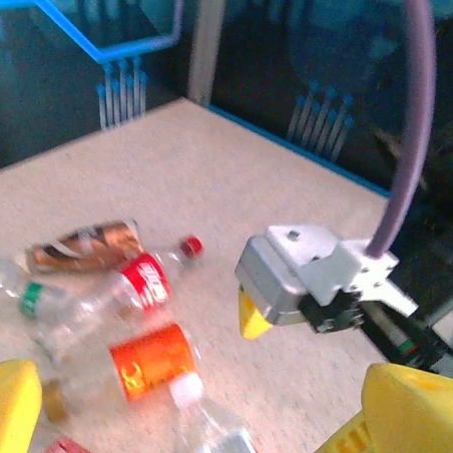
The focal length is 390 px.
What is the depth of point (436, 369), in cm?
19.2
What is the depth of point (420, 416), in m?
0.071
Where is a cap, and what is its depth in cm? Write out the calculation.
Position in the image: (186, 388)
Endpoints: (172, 396), (202, 381)
Apparent span = √((202 − 172)² + (396 − 381)²) = 34 px
Real span ≈ 3.3 cm
Distance from the camera = focal length × real span ÷ apparent span = 390 × 3.3 ÷ 34 = 37.9 cm
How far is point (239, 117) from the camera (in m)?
0.929
